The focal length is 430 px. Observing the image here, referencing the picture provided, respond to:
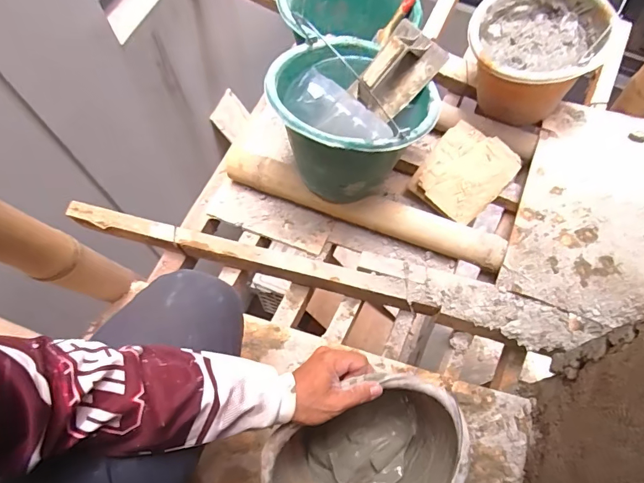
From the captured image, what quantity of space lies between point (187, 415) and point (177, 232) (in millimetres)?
458

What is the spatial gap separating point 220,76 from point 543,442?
149.0 cm

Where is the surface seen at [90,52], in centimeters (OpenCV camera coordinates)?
(-55.9, -44.8, 113.8)

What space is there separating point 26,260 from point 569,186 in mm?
877

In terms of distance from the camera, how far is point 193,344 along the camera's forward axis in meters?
0.486

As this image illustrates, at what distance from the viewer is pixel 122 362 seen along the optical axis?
38.3 cm

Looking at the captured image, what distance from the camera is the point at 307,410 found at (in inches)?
17.74

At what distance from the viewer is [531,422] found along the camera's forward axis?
64.3cm

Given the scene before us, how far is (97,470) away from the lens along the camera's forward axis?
1.328 feet

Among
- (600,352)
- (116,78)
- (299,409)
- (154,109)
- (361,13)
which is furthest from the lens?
(154,109)

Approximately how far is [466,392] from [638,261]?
14.83 inches

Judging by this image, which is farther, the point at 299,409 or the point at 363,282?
the point at 363,282

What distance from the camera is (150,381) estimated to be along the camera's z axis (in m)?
0.397

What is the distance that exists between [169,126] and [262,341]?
1.019m

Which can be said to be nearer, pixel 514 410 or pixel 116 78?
pixel 514 410

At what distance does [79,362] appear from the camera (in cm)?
37.1

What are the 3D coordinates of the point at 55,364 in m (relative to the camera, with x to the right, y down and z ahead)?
(-0.221, 0.105, 0.355)

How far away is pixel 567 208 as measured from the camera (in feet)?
2.556

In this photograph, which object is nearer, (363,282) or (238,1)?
(363,282)

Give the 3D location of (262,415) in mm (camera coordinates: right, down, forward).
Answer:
(-64, 191, 448)

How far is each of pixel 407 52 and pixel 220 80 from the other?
1062mm

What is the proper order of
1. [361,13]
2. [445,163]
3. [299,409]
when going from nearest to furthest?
[299,409], [445,163], [361,13]

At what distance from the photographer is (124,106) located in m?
1.312
